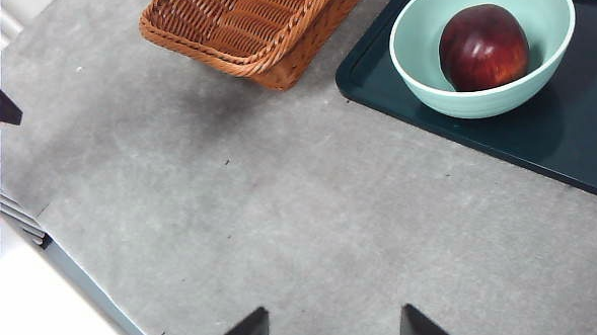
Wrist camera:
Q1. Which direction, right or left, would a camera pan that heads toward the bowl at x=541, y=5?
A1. right

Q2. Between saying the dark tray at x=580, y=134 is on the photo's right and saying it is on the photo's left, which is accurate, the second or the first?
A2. the first

